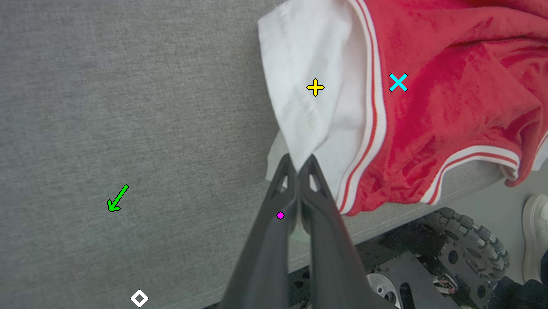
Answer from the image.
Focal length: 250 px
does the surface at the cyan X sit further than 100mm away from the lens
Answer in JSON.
{"value": true}
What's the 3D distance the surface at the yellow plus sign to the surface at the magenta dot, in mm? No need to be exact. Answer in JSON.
{"value_mm": 64}
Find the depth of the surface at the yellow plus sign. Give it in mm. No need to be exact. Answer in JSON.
{"value_mm": 112}
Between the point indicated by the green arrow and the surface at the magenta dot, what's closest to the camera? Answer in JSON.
{"value": "surface at the magenta dot"}
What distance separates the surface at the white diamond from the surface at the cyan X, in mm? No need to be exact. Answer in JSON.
{"value_mm": 209}
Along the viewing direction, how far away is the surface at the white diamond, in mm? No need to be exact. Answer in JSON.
{"value_mm": 140}
